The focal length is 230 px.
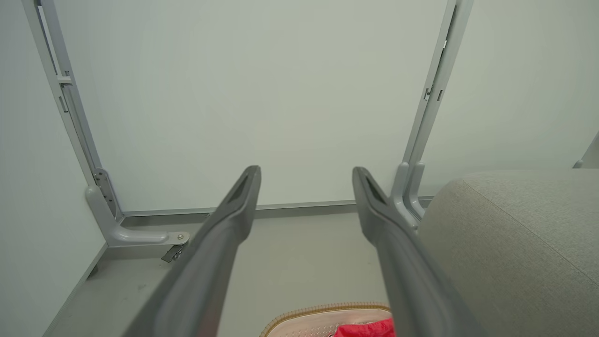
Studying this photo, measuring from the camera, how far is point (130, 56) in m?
0.522

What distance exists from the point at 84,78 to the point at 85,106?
7.2cm

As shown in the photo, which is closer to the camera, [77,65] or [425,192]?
[77,65]

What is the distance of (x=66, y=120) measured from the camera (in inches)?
18.23

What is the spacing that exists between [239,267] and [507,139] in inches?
42.45

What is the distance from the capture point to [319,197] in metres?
0.826

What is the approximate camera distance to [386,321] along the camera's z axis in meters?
0.424

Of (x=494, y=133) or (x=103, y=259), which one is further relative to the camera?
(x=494, y=133)

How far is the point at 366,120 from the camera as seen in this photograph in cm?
71.9

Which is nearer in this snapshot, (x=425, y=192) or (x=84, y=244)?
(x=84, y=244)

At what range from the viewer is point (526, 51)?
706 mm

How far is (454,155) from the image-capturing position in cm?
85.1

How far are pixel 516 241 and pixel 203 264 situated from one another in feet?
1.839

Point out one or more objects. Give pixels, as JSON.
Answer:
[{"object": "grey frame posts", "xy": [77, 117]}]

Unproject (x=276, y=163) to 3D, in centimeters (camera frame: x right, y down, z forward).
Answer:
(-7.2, 0.5, 72.9)

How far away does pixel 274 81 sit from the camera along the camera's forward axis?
2.015ft

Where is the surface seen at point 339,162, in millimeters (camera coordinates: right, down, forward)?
(135, 2, 773)

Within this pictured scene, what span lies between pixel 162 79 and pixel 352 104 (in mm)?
517
